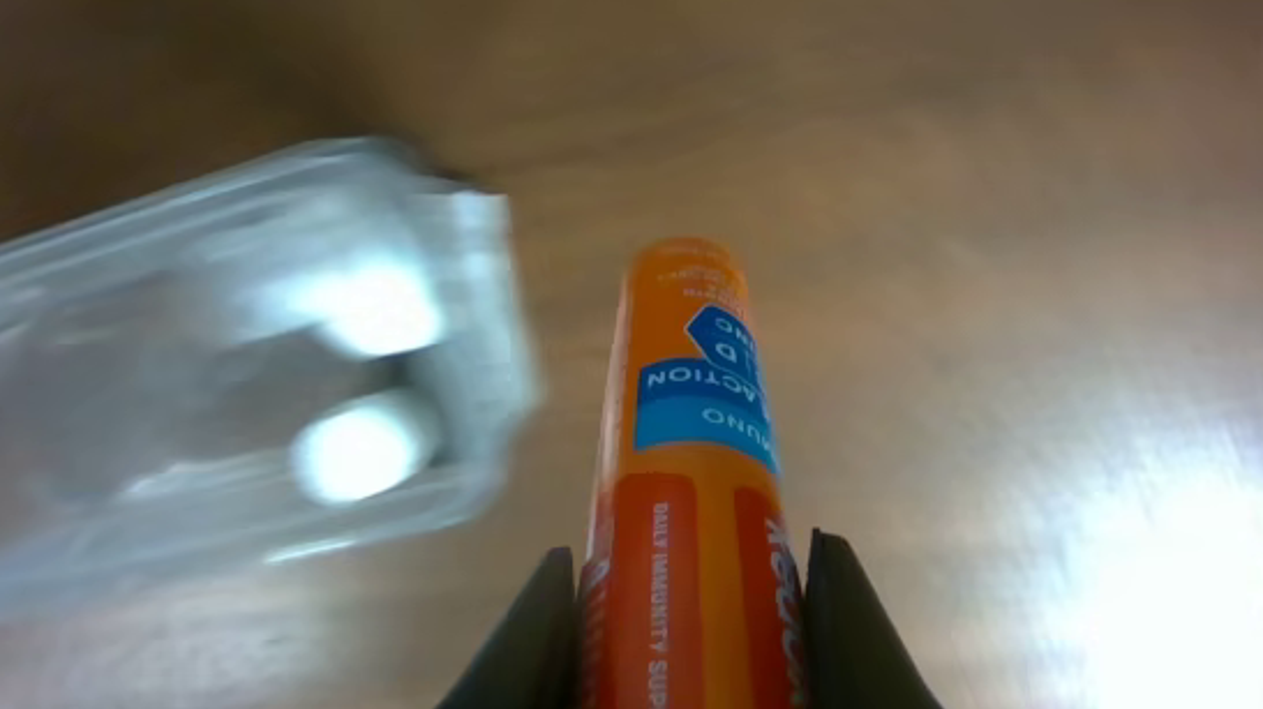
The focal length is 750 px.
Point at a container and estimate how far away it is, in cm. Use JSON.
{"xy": [227, 386], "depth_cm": 36.7}
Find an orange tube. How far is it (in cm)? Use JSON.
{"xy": [693, 652], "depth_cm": 6.9}
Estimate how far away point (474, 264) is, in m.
0.333
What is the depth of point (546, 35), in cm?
31.5
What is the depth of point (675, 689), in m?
0.067
